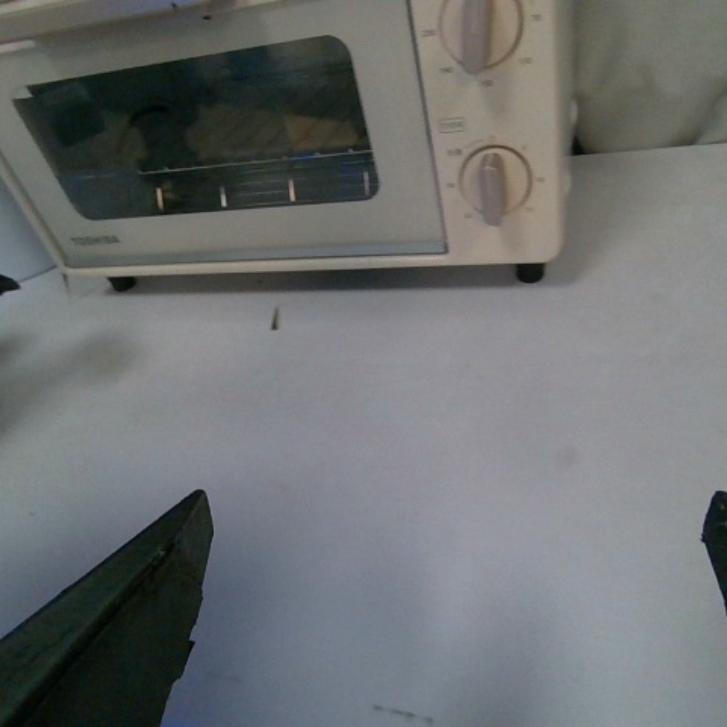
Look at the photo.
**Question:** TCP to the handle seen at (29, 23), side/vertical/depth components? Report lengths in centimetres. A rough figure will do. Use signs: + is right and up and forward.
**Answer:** -20, 7, 28

